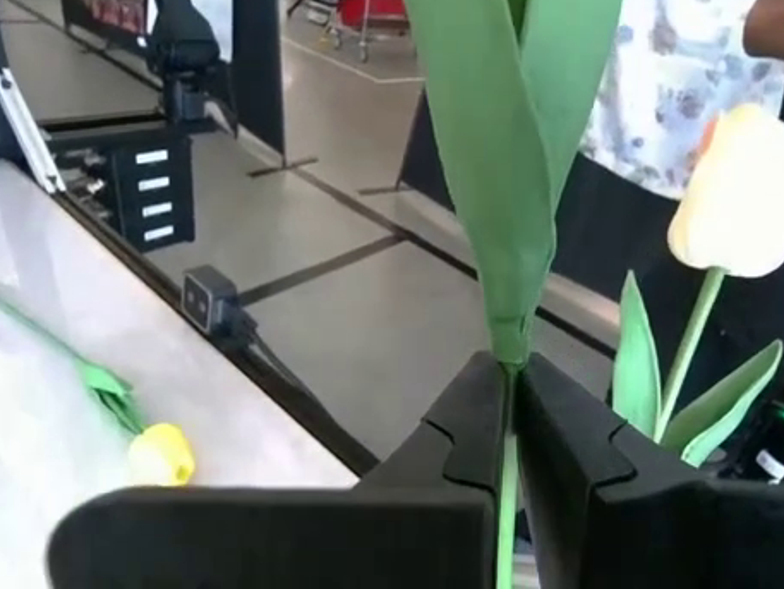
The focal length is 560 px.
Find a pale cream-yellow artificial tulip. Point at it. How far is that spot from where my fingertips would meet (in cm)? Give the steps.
Where the fingertips would meet: at (511, 382), depth ≈ 11.0 cm
Pale cream-yellow artificial tulip: at (740, 218), depth ≈ 15.2 cm
Ahead = object depth - fingertip depth = 15.2 - 11.0 = 4.2 cm
Right of the fingertips ≈ 6.7 cm
Down from the fingertips ≈ -3.7 cm
Total distance = √(ahead² + right² + down²) = √(4.2² + 6.7² + (-3.7)²) = 8.7 cm
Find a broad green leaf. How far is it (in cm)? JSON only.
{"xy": [702, 426], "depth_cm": 18.1}
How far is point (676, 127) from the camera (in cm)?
189.5
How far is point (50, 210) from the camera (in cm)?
61.4
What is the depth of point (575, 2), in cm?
8.8
